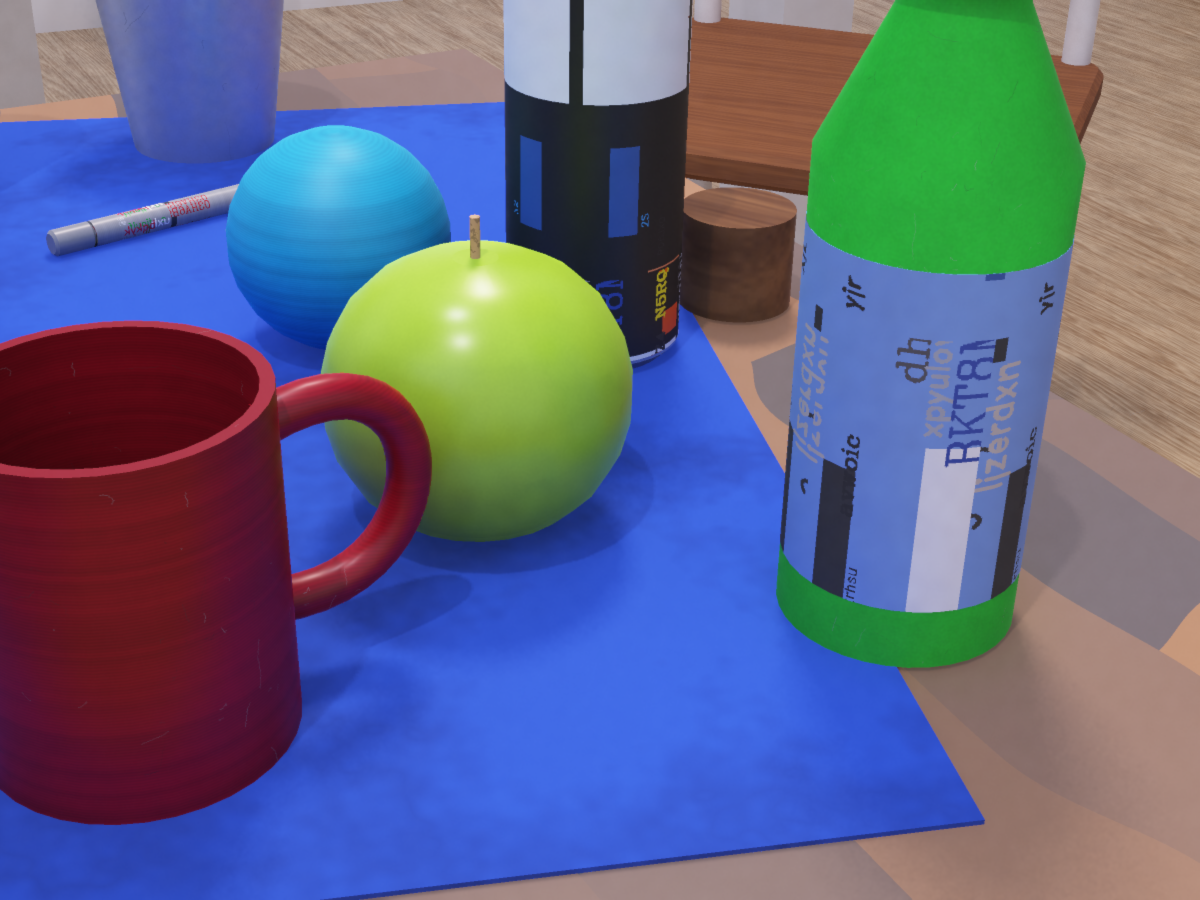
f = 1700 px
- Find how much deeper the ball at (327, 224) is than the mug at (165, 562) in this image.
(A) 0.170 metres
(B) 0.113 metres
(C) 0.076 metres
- (A) 0.170 metres
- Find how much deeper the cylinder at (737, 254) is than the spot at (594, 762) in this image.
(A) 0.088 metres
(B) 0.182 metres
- (B) 0.182 metres
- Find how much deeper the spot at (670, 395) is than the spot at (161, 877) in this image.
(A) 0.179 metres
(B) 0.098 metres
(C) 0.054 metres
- (A) 0.179 metres
